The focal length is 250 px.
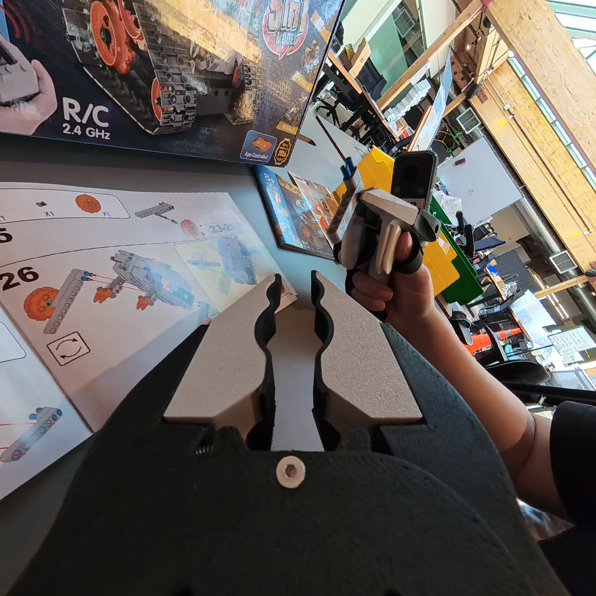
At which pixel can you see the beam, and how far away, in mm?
[343,206], 163 mm

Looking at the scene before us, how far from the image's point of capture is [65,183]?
14.8 cm

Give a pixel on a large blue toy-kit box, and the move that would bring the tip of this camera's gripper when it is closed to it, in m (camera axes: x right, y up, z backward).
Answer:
[161,64], offset (-0.081, 0.125, 0.003)

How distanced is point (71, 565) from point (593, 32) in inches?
310.85

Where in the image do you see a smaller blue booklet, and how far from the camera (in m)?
[290,213], 0.319 m

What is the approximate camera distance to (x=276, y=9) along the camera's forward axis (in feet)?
0.613

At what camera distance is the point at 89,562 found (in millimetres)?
40

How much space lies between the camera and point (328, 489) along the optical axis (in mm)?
48

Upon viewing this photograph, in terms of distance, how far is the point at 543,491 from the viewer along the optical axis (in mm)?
278

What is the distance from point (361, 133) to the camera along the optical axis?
193.50 inches

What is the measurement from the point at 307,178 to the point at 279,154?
146mm

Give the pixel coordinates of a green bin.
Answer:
(458, 283)

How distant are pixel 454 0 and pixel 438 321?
7.939 m

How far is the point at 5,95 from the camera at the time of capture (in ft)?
0.361

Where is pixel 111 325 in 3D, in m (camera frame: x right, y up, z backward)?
(-0.092, -0.014, -0.123)

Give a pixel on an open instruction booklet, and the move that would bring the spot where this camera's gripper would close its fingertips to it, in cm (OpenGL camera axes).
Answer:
(129, 258), offset (-9.8, 0.9, 0.6)

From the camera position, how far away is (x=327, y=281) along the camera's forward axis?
0.402 ft

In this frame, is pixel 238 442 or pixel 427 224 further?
pixel 427 224

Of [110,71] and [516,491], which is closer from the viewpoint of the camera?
[110,71]

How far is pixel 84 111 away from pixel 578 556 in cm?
51.0

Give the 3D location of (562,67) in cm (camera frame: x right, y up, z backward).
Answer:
(424.1, 368.4, -400.3)

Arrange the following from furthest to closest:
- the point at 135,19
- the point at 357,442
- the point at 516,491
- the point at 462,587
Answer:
the point at 516,491 > the point at 135,19 > the point at 357,442 > the point at 462,587
